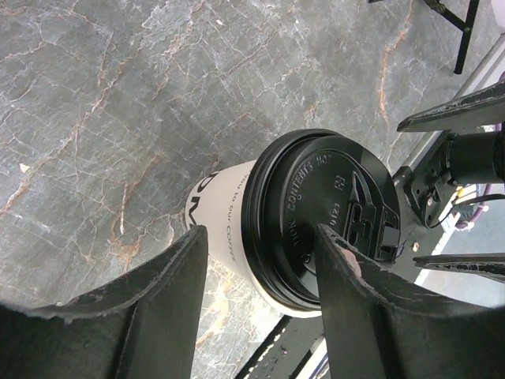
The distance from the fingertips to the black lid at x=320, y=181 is 3.6 cm.
